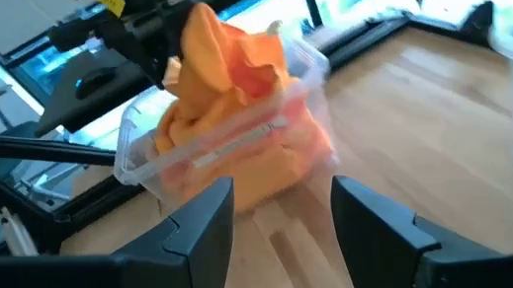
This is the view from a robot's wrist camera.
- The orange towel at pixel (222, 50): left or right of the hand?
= left
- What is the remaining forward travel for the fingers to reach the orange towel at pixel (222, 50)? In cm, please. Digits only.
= 26.2
